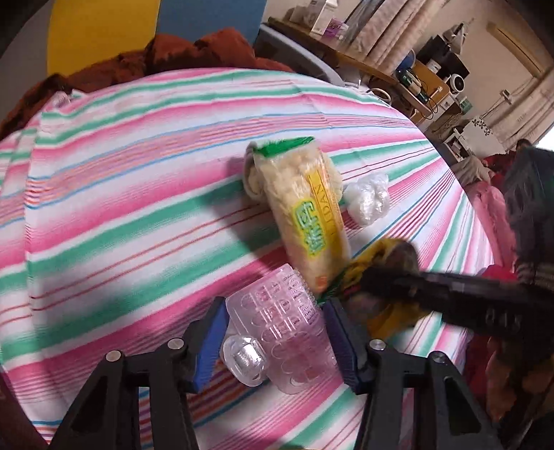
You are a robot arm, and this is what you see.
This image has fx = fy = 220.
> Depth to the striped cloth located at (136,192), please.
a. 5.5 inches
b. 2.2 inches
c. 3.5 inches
a. 5.5 inches
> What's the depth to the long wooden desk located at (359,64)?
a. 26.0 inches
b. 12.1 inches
a. 26.0 inches
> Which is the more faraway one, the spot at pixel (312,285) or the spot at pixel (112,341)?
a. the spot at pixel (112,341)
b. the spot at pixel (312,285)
b. the spot at pixel (312,285)
